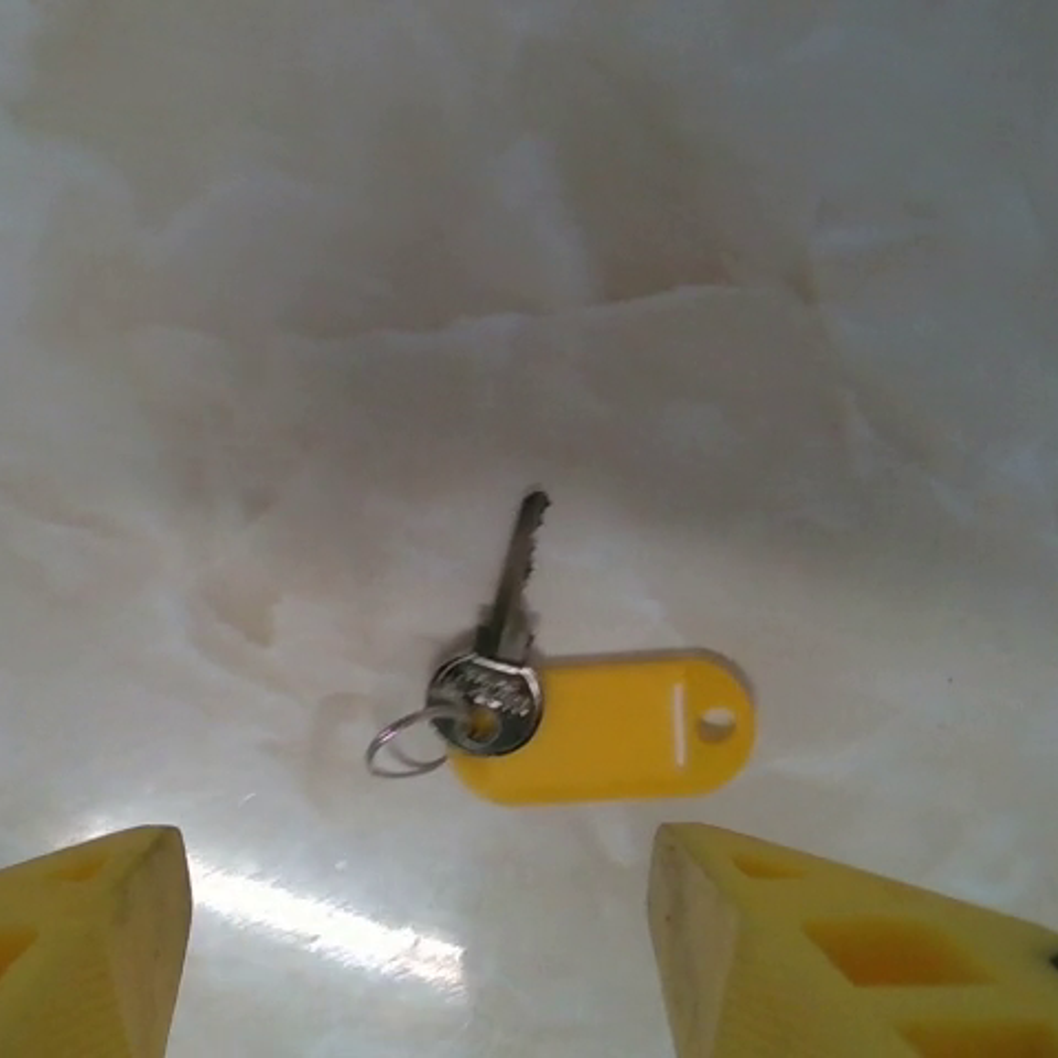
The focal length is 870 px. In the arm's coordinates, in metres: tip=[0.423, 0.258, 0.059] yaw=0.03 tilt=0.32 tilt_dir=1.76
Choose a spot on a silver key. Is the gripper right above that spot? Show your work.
Silver key: pixel (490, 682)
Going straight down, the gripper lands at: (433, 720)
Offset right in the image ≈ 0.009 m
Offset up in the image ≈ 0.007 m
Image right, in the arm's axes = (cos(yaw), sin(yaw)) = (cos(0.03), sin(0.03)) = (1.000, 0.030)
Image up, in the arm's axes = (-sin(yaw), cos(yaw)) = (-0.030, 1.000)
Move = offset right * image right + offset up * image up = 0.009 * (1.000, 0.030) + 0.007 * (-0.030, 1.000) = (0.009, 0.007) m
Goal = tip + move = (0.423, 0.258) + (0.009, 0.007) = (0.432, 0.265) m
Length of the move = sqrt(0.009^2 + 0.007^2) = 0.011 m
Lined up (within 0.02 m)? 0.011 < 0.02, so yes
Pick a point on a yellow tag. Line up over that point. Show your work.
Yellow tag: pixel (642, 726)
Going straight down, the gripper lands at: (433, 720)
Offset right in the image ≈ 0.034 m
Offset up in the image ≈ 0.000 m
Image right, in the arm's axes = (cos(yaw), sin(yaw)) = (cos(0.03), sin(0.03)) = (1.000, 0.030)
Image up, in the arm's axes = (-sin(yaw), cos(yaw)) = (-0.030, 1.000)
Move = offset right * image right + offset up * image up = 0.034 * (1.000, 0.030) + 0.000 * (-0.030, 1.000) = (0.034, 0.001) m
Goal = tip + move = (0.423, 0.258) + (0.034, 0.001) = (0.457, 0.259) m
Length of the move = sqrt(0.034^2 + 0.001^2) = 0.034 m
Lined up already (within 0.02 m)? 0.034 >= 0.02, so no
